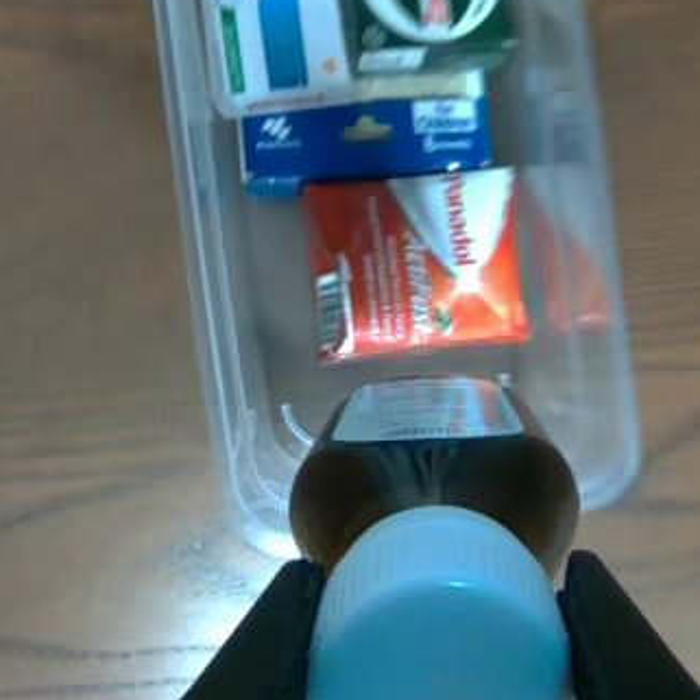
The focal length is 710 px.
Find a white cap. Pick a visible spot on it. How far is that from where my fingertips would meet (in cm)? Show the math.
Where the fingertips would meet: at (413, 597), depth ≈ 9.5 cm
White cap: at (441, 642), depth ≈ 7.4 cm
Ahead = object depth - fingertip depth = 7.4 - 9.5 = -2.1 cm
Right of the fingertips ≈ 0.3 cm
Down from the fingertips ≈ -0.3 cm
Total distance = √(ahead² + right² + down²) = √((-2.1)² + 0.3² + (-0.3)²) = 2.1 cm
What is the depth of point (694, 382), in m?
0.332
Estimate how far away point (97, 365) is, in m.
0.297
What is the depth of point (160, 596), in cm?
29.9
